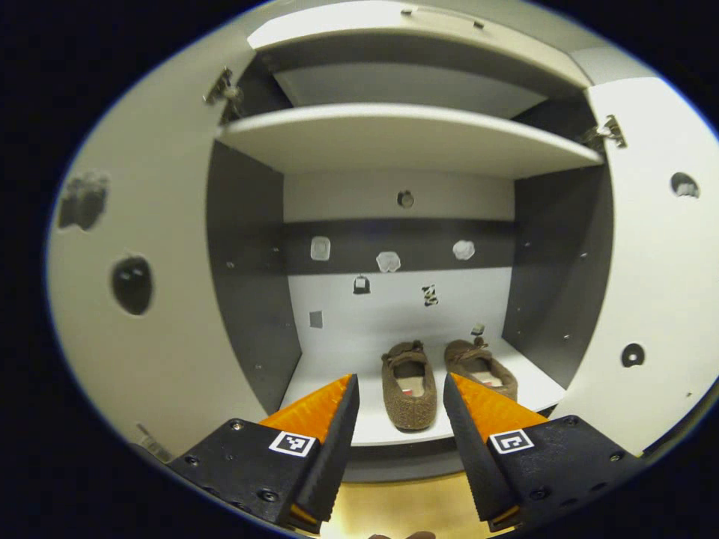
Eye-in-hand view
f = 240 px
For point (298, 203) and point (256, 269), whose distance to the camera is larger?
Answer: point (298, 203)
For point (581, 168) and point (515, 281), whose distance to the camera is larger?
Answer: point (515, 281)
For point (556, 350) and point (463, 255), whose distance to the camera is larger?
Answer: point (463, 255)
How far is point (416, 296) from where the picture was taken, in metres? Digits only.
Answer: 0.476
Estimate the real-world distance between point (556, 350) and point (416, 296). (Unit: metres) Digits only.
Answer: 0.313
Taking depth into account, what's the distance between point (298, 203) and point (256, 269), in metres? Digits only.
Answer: 0.183
